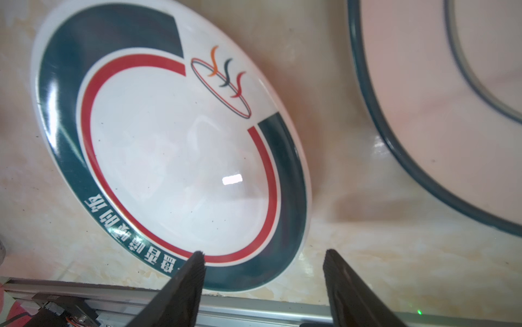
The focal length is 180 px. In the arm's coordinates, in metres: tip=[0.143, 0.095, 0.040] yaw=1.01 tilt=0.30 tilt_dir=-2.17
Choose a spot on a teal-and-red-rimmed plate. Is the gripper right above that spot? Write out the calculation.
Teal-and-red-rimmed plate: at (181, 147)
Spot straight below the gripper: (270, 233)
Error right in the picture: about -0.055 m
Error up in the picture: about 0.044 m
Picture right, in the arm's axes = (cos(yaw), sin(yaw)) = (cos(1.01), sin(1.01)) = (0.532, 0.847)
Picture up, in the arm's axes = (-sin(yaw), cos(yaw)) = (-0.847, 0.532)
Move = error right * picture right + error up * picture up = -0.055 * (0.532, 0.847) + 0.044 * (-0.847, 0.532) = (-0.067, -0.023) m
Target = tip + move = (0.143, 0.095) + (-0.067, -0.023) = (0.076, 0.072) m
Distance to move = sqrt((-0.067)^2 + (-0.023)^2) = 0.071 m
Lined up (within 0.02 m)? 0.071 >= 0.02, so no
